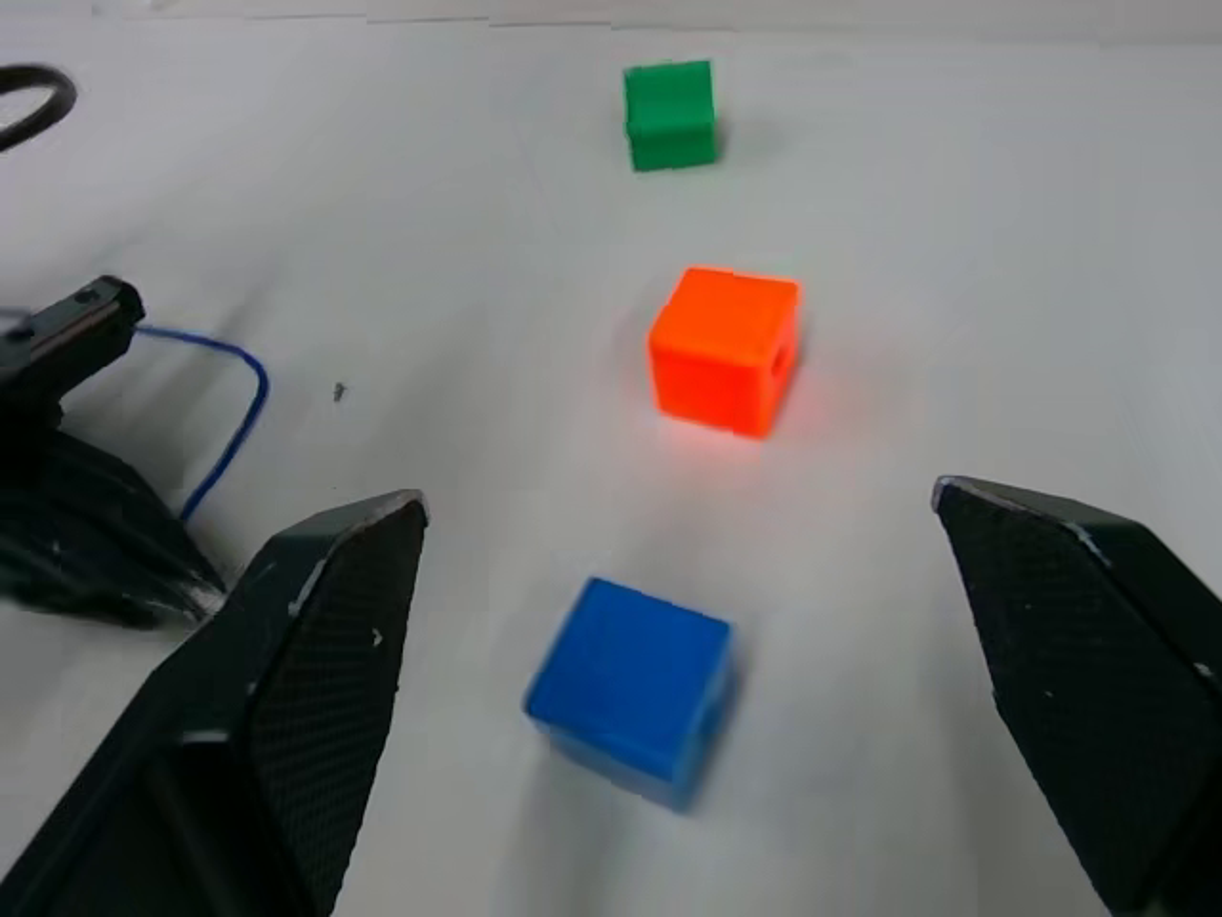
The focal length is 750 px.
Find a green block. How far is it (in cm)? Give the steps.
Location: (669, 96)
Edges: (626, 119), (712, 112)
Size in the image = √((712 - 626)² + (119 - 112)²) = 86 px
True size ≈ 2.9 cm
Depth = focal length · true size / size in the image = 750 · 2.9 / 86 = 25.3 cm
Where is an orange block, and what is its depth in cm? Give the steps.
Location: (722, 339)
Edges: (703, 422), (740, 276)
Size in the image = √((740 - 703)² + (422 - 276)²) = 151 px
True size ≈ 3.8 cm
Depth = focal length · true size / size in the image = 750 · 3.8 / 151 = 18.9 cm
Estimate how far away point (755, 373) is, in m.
0.17
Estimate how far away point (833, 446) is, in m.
0.18
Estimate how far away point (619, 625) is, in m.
0.14
